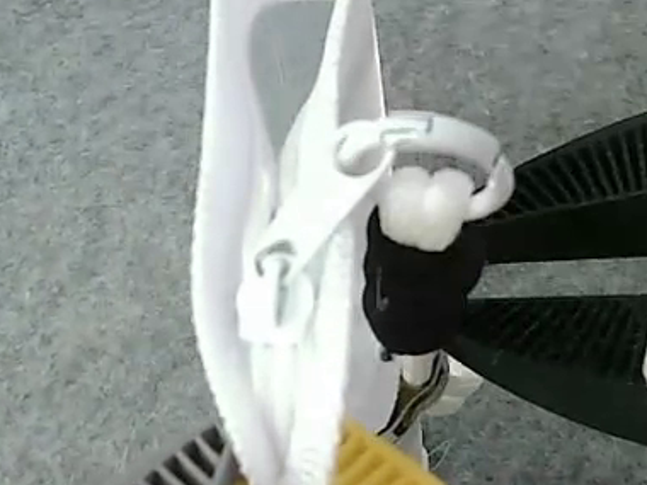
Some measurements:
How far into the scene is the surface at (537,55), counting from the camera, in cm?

37cm

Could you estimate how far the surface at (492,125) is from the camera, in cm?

36cm

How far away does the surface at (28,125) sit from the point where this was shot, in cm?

42cm

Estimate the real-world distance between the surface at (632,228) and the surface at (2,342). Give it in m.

0.30m

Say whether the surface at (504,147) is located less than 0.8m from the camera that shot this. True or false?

True

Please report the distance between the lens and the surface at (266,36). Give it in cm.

15cm

